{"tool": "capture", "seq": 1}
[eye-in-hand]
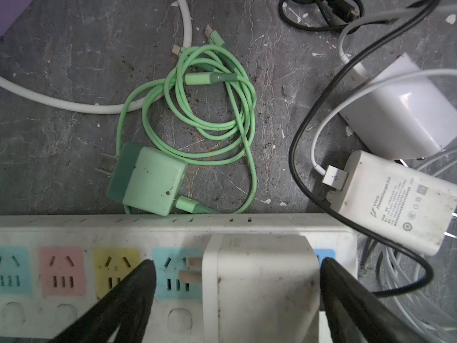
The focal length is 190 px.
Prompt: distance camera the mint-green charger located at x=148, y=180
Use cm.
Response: About 14.1 cm.

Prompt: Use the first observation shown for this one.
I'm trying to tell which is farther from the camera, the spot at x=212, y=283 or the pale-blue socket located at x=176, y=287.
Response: The pale-blue socket located at x=176, y=287 sits farther back.

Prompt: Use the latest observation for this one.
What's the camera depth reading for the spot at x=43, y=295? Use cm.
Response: I'd say 14.7 cm.

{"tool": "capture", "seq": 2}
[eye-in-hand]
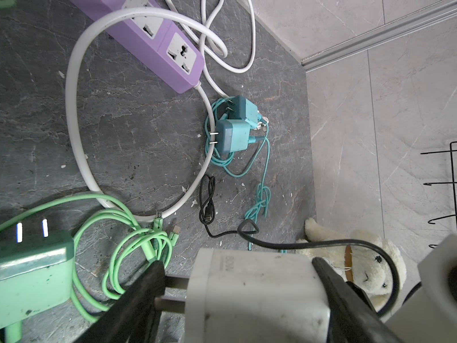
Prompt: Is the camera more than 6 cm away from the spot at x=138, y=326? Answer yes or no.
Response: Yes.

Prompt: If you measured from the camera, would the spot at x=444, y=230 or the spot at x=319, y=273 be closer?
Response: The spot at x=319, y=273 is nearer the lens.

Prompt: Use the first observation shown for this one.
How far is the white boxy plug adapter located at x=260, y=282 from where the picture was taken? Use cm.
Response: I'd estimate 9.3 cm.

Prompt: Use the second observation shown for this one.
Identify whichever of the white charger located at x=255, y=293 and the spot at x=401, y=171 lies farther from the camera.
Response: I'd go with the spot at x=401, y=171.

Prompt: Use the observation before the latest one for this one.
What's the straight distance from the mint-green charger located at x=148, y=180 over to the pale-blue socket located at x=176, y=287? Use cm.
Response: About 7.0 cm apart.

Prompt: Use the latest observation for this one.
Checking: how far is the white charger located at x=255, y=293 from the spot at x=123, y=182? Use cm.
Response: It comes to 18.1 cm.

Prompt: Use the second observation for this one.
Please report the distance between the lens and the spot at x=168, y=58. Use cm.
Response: 21.4 cm, roughly.

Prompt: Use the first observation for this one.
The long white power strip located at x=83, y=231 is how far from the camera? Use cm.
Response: Roughly 13.9 cm.

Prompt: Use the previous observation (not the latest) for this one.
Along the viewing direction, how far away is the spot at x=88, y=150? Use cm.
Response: I'd estimate 18.0 cm.

